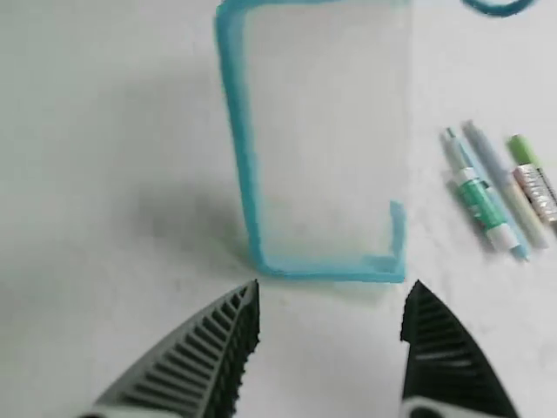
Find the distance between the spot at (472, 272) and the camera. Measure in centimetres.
about 32.1 cm

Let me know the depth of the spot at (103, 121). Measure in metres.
about 0.326 m

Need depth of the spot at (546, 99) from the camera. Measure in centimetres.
about 36.9 cm

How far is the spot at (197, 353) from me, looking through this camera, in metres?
about 0.095 m

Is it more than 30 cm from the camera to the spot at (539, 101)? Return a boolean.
true

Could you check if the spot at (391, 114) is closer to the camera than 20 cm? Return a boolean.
false

